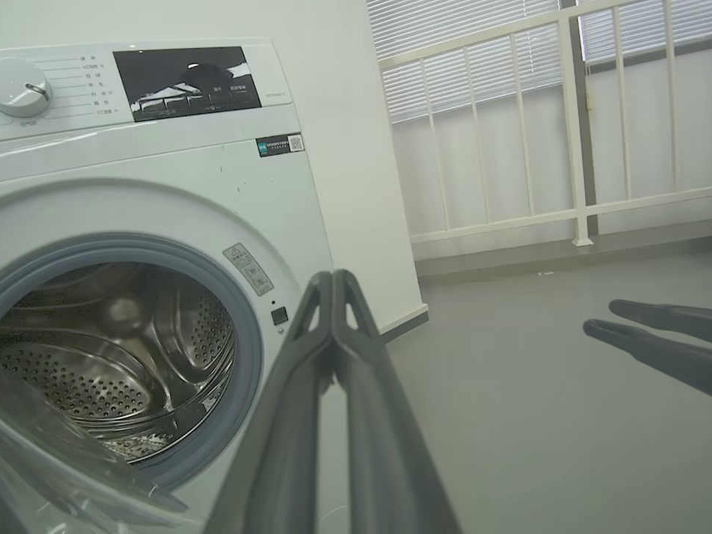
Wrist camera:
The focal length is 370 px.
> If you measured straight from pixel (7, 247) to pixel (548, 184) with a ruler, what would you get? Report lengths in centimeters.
Approximately 213.8 cm
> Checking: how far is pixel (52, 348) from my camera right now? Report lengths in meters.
Approximately 0.673 m
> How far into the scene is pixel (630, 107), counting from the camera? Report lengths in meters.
Approximately 1.689 m
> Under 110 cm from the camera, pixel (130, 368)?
Yes
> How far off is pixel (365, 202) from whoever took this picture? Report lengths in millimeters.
Approximately 1272 mm
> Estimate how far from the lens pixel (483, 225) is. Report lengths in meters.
Approximately 2.010 m
